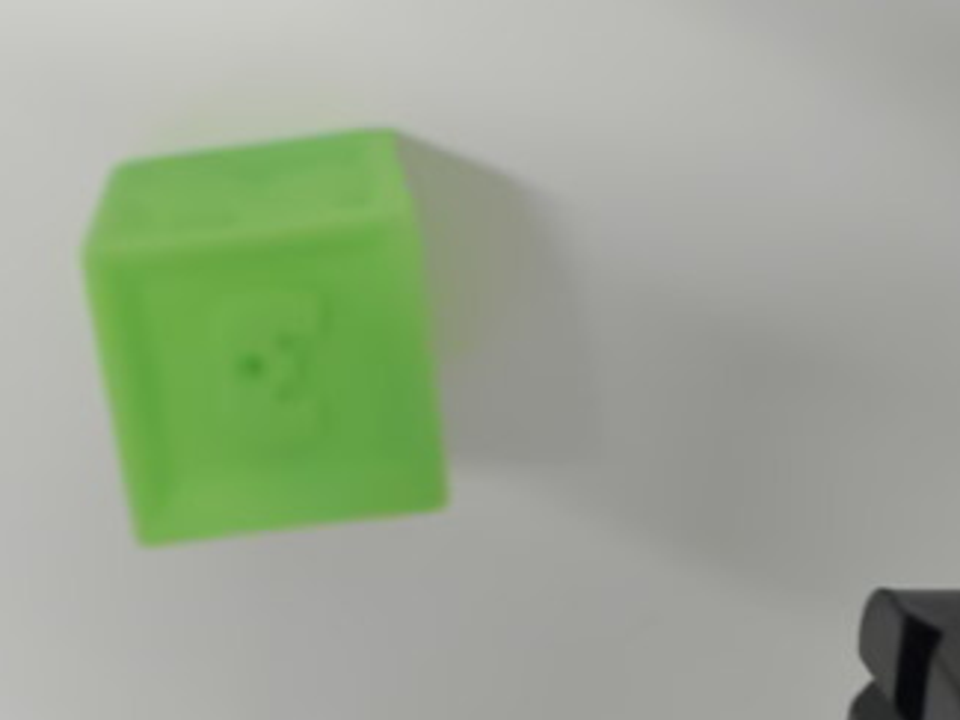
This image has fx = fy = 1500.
Q1. Which way should the wrist camera pan, left or right, to bring the green cube at pixel (253, 274) to the middle of the image?
A1. left

Q2. Want the green cube at pixel (253, 274) farther from the image centre? Push it from which side, right or left?
A2. right

